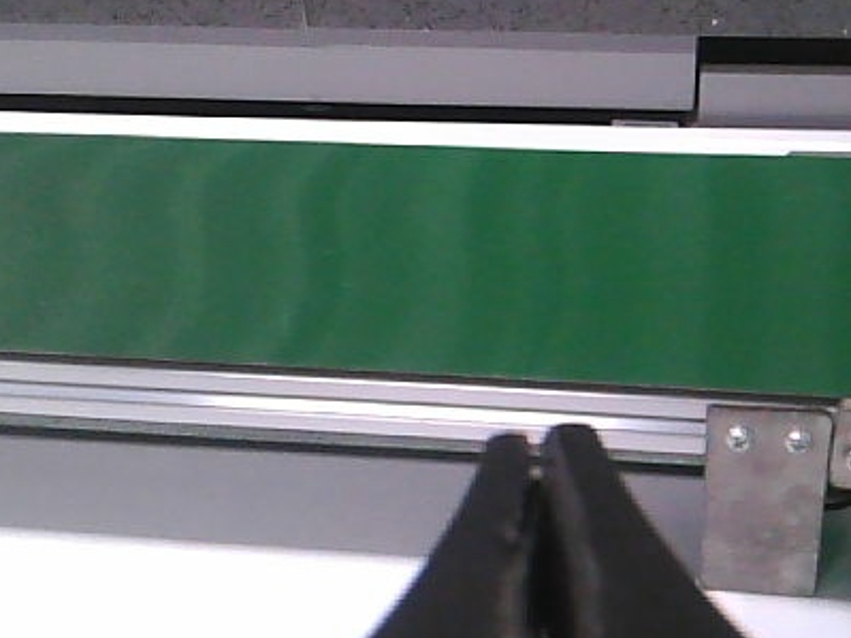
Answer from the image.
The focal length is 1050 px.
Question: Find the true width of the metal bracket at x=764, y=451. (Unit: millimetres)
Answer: 32 millimetres

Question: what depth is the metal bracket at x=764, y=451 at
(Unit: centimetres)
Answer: Depth: 28.9 centimetres.

